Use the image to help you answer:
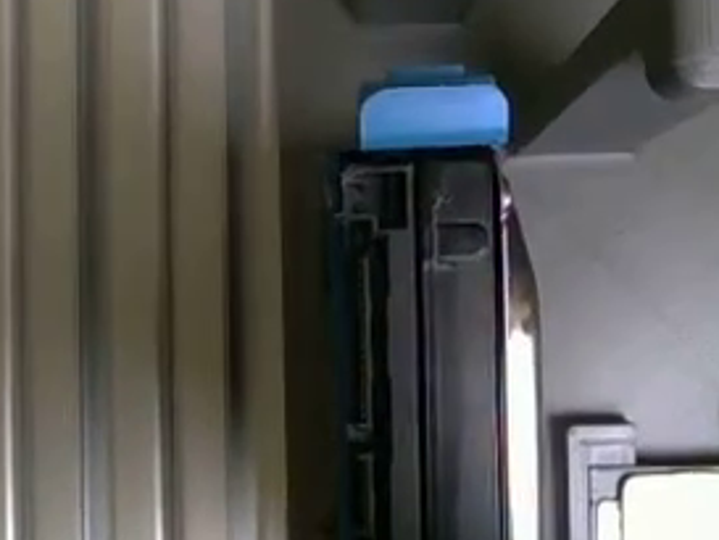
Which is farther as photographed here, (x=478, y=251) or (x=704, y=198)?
(x=704, y=198)

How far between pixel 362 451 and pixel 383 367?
10 millimetres

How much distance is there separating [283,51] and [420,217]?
164 millimetres

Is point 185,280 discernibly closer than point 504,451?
No

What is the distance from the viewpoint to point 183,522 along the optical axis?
0.275m

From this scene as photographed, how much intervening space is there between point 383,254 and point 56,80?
0.598 feet

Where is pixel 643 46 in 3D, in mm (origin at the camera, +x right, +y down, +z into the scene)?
(40, -32, 147)

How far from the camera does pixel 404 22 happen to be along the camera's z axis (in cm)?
26.9

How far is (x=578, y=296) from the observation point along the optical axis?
0.266 meters

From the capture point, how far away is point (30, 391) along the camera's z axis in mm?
275

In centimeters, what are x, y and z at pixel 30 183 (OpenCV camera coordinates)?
(-8.8, -2.3, 27.6)

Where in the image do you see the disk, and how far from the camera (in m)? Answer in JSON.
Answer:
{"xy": [438, 470], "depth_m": 0.119}

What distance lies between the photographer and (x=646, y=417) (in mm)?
265

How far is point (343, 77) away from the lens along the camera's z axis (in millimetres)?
273

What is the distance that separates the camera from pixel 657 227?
26.6 centimetres

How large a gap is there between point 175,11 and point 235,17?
0.053 ft

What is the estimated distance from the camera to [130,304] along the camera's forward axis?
27.5cm

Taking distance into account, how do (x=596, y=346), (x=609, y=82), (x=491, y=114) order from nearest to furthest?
1. (x=491, y=114)
2. (x=609, y=82)
3. (x=596, y=346)
